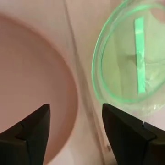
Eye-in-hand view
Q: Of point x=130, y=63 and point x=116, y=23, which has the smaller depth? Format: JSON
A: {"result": "point x=116, y=23"}
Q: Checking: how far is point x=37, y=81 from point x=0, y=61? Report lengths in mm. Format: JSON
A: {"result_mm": 39}
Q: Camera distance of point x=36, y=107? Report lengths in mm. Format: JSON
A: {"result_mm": 156}
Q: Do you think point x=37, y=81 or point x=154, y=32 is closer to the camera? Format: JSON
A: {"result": "point x=37, y=81"}
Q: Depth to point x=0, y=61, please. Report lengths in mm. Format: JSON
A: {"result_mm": 126}
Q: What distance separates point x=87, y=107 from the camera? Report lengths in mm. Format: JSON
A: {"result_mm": 186}
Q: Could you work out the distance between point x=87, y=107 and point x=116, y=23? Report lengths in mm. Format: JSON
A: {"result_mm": 101}
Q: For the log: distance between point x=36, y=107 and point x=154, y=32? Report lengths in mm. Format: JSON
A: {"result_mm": 166}
